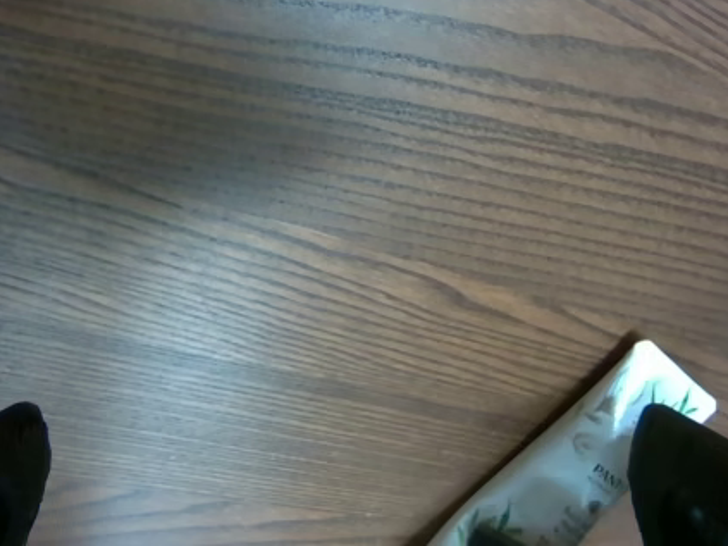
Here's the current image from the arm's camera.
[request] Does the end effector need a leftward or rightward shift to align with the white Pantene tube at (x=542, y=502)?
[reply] right
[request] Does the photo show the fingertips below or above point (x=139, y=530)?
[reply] above
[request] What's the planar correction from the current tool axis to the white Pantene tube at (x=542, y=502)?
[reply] 12.3 cm right and 20.3 cm down
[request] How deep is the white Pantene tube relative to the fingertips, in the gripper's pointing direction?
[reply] 14.8 cm
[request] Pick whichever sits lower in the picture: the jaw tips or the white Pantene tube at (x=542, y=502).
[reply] the white Pantene tube at (x=542, y=502)
